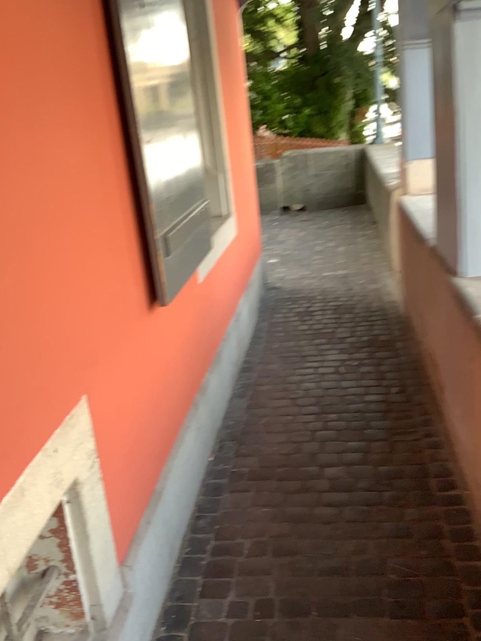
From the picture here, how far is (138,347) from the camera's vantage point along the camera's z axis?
2.04 meters

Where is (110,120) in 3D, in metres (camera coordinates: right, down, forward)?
(-0.37, -0.56, 1.90)

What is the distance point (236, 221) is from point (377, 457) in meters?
1.89

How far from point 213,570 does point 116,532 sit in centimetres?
53

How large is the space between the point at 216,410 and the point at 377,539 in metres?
1.10

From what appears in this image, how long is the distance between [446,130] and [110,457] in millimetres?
1656

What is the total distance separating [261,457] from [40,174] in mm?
1694

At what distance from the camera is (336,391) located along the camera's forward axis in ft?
10.9

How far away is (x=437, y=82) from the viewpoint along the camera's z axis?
249 cm

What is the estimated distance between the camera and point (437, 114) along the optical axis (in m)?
2.51

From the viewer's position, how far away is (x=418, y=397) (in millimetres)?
3181

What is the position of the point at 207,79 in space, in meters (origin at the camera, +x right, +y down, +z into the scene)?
(-0.16, -1.21, 3.35)

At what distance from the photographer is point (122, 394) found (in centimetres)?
187

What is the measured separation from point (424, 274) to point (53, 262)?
213 cm

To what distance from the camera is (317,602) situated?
1.97m

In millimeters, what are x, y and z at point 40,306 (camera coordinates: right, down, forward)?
(-413, -29, 1402)

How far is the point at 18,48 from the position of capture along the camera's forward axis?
1371 mm

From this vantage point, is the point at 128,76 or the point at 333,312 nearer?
the point at 128,76

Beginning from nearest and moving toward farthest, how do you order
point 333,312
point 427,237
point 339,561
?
1. point 339,561
2. point 427,237
3. point 333,312

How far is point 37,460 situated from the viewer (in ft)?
4.42

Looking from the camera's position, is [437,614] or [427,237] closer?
[437,614]

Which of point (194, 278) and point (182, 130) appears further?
point (194, 278)

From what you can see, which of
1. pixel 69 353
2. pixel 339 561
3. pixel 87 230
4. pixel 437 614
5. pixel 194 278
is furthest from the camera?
pixel 194 278
